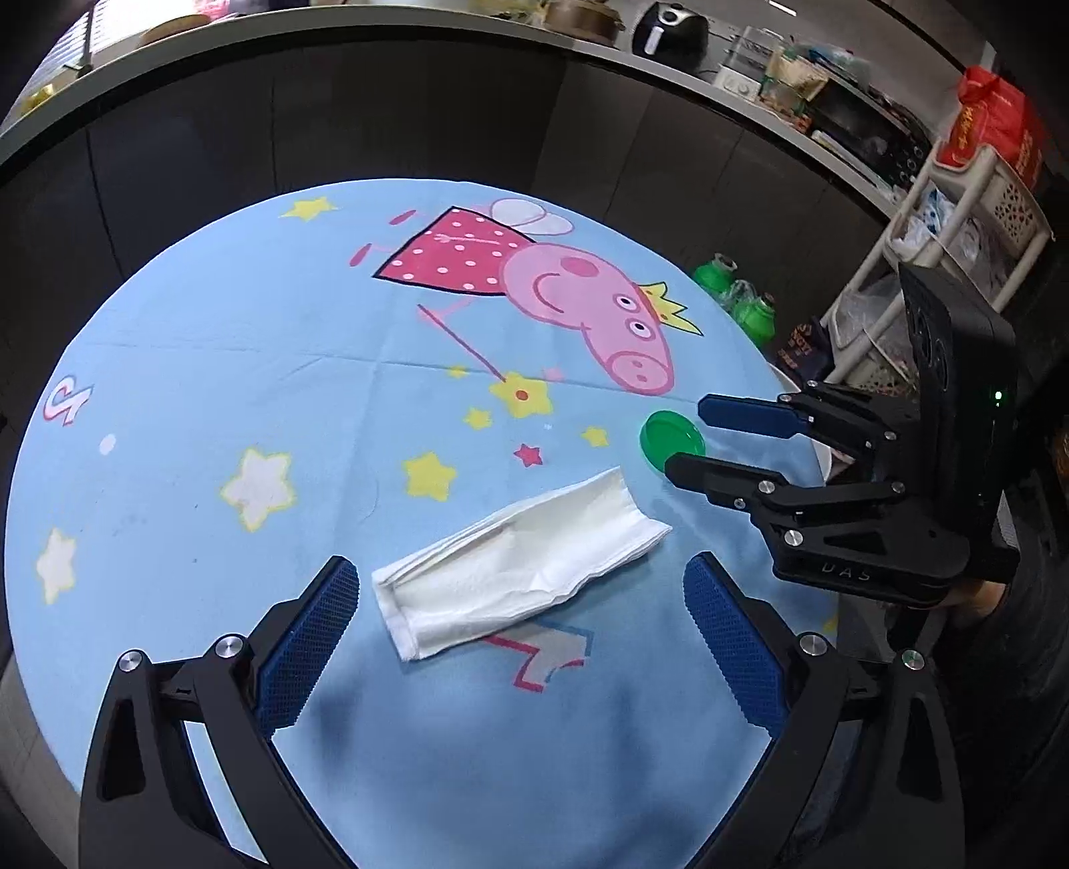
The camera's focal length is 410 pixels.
Q1. The folded white napkin at (518, 559) — how wide is it in reality? (Unit: centimetres)
A1. 4.2 centimetres.

Q2. Looking at this photo, what's the depth of the blue cartoon cloth at (221, 375)? (Unit: centimetres)
A2. 17.3 centimetres.

